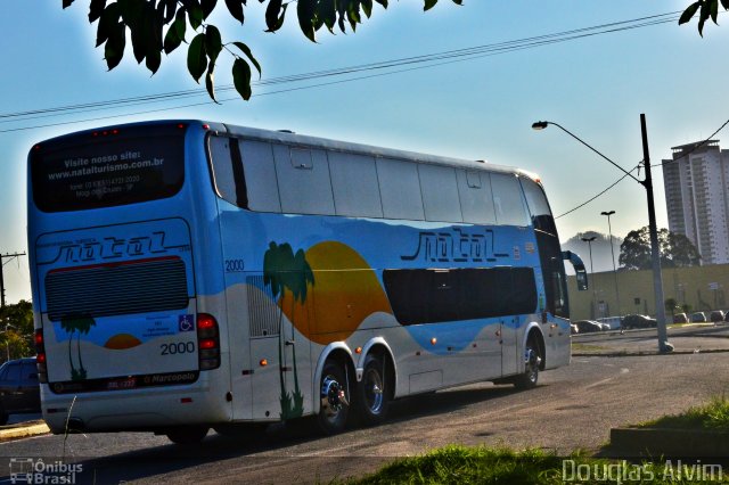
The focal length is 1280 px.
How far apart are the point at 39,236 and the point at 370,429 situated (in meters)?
5.20

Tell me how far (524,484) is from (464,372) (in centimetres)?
1240

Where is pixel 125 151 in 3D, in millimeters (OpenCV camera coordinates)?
(-2902, -1101, 15578)

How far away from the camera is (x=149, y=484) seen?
12.6 metres

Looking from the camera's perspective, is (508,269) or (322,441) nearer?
(322,441)

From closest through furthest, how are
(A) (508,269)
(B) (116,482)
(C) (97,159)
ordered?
(B) (116,482), (C) (97,159), (A) (508,269)

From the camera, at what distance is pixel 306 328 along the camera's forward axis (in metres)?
16.9

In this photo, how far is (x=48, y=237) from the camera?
52.1ft

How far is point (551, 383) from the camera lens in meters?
26.0

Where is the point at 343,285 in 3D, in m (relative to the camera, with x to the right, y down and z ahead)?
(-0.30, 0.60, 18.03)

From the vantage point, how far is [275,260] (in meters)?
16.4

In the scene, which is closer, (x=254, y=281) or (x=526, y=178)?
(x=254, y=281)

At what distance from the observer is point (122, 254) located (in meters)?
15.4

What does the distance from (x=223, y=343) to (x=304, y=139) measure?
3.76 metres

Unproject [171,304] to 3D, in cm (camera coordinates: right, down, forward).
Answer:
(-228, 73, 1512)

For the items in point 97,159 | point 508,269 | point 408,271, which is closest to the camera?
point 97,159

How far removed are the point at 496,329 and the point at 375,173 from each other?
4983 millimetres

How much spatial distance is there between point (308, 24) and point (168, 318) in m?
9.47

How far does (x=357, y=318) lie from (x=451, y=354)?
11.2 feet

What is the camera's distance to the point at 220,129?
1559 centimetres

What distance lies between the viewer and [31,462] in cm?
1566

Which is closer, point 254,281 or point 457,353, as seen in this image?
point 254,281

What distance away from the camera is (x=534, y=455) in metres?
10.5
